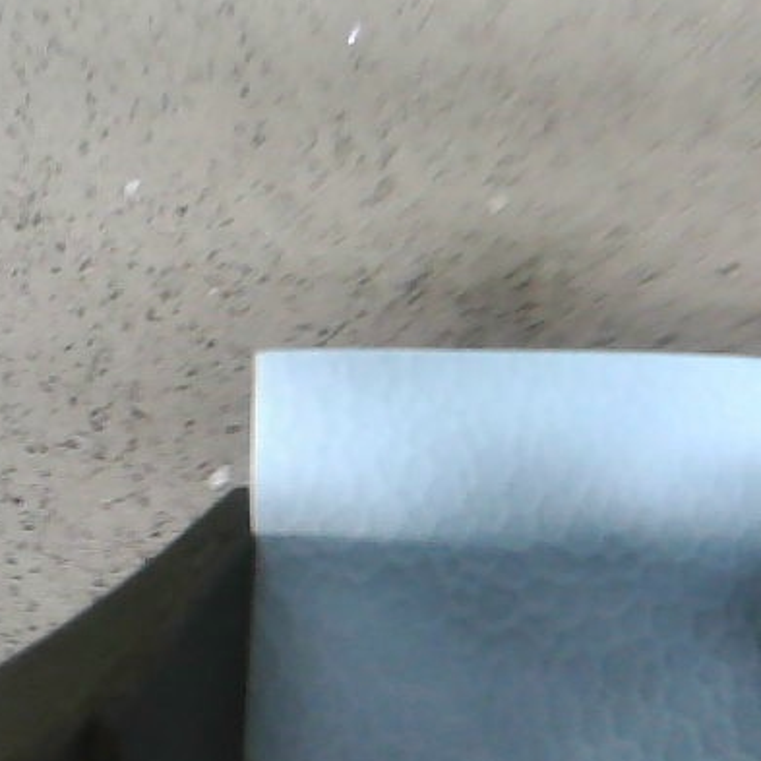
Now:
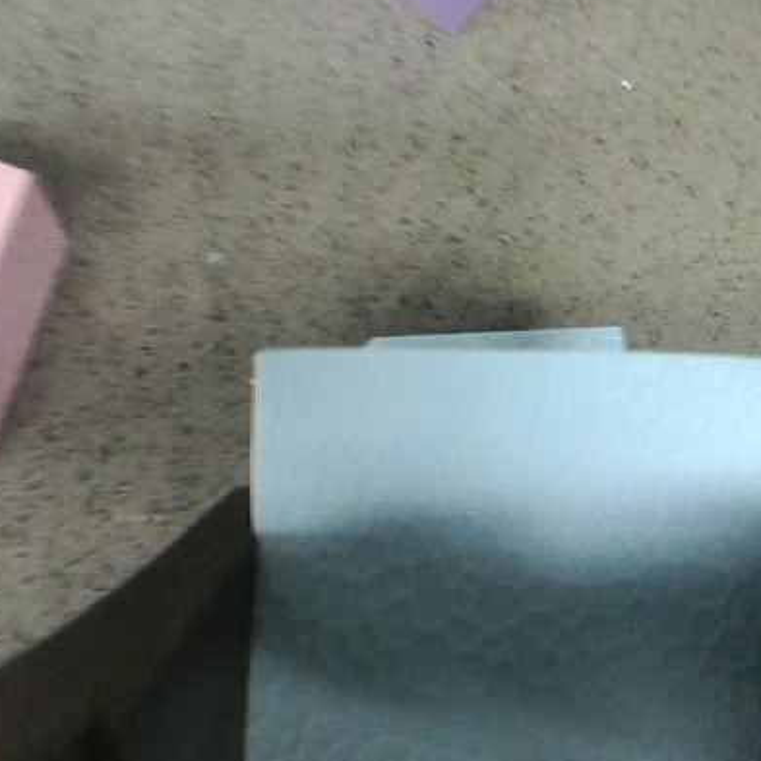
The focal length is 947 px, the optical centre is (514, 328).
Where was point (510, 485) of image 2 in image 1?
moved
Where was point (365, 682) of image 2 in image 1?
moved
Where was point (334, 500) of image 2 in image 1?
moved
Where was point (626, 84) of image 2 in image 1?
out of view
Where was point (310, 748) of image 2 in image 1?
moved
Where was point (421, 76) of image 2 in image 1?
out of view
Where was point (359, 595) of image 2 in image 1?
moved
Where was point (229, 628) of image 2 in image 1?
on the gripper
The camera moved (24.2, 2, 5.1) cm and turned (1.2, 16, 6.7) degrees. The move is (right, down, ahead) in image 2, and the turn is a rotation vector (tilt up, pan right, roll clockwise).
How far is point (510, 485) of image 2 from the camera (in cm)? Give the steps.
Same point in image 1: it moved, so can't triangulate
Depth ≈ 10.4 cm
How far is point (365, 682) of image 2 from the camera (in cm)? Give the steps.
Same point in image 1: it moved, so can't triangulate
Depth ≈ 10.1 cm
